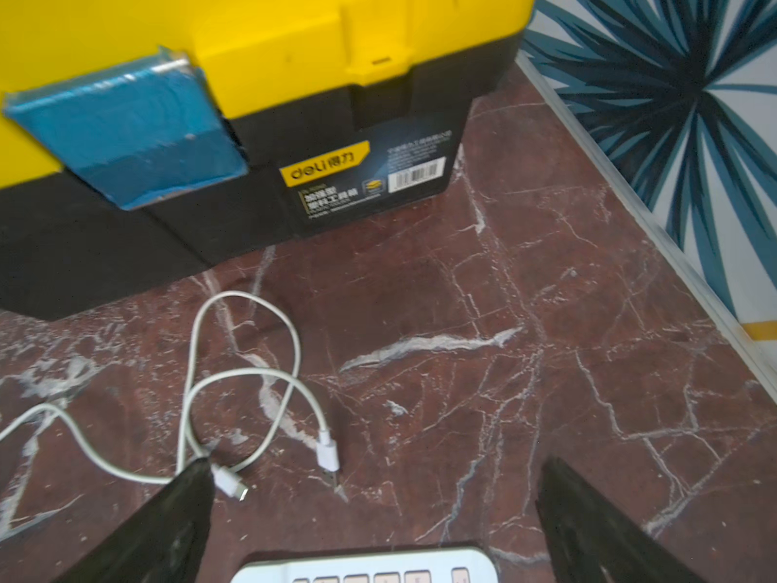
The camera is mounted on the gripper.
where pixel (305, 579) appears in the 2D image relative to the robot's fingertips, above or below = below
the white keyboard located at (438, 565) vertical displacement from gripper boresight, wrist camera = 12.4 cm down
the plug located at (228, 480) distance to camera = 19.7 cm
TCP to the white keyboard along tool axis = 3.7 cm
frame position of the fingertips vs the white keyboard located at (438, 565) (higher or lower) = higher
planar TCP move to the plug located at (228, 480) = 8.9 cm to the left, 9.7 cm down
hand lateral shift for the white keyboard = 3.6 cm to the right
